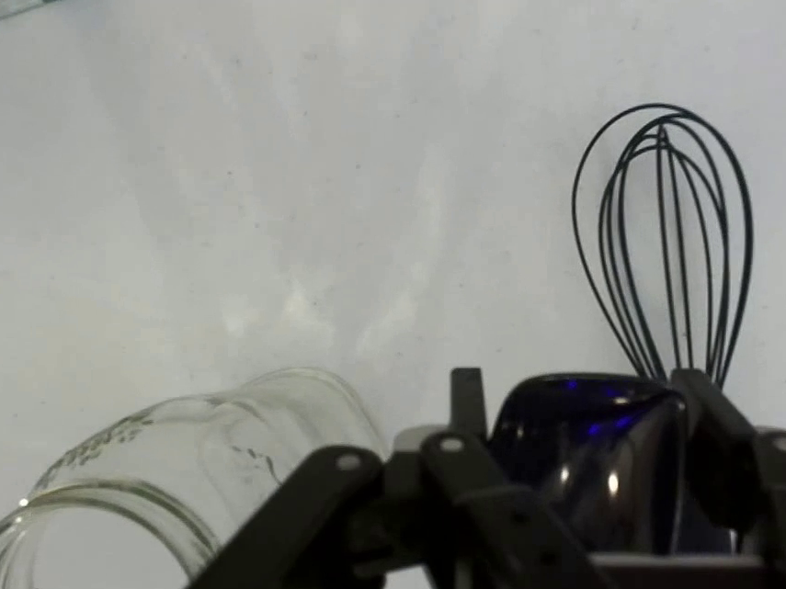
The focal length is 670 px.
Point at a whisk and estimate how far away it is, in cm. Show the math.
Position in the image: (677, 139)
Edge pixels: (576, 244), (752, 244)
Span in the image = 752 - 576 = 176 px
Real span ≈ 7.9 cm
Depth = focal length × real span / span in the image = 670 × 7.9 / 176 = 30.1 cm
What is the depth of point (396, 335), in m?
0.318
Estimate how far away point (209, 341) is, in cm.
32.5
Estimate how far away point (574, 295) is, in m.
0.313
